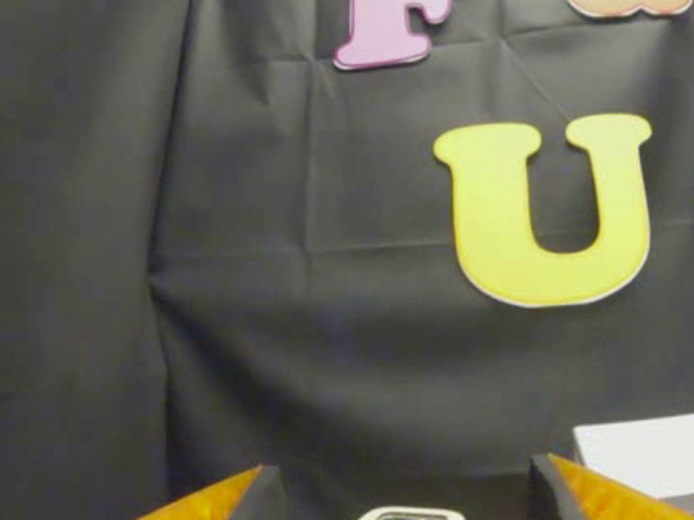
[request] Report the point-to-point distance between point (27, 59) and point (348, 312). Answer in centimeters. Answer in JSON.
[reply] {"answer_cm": 66.5}
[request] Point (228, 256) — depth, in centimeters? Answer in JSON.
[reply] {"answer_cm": 86.5}
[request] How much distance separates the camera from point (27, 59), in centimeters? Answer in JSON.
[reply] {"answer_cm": 62.2}
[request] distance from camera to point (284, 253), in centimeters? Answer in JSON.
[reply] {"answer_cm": 84.8}
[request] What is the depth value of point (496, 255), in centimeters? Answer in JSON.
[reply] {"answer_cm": 77.5}
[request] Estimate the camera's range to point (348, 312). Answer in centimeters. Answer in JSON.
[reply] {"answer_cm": 80.4}
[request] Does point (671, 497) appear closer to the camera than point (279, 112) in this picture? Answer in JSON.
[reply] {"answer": true}
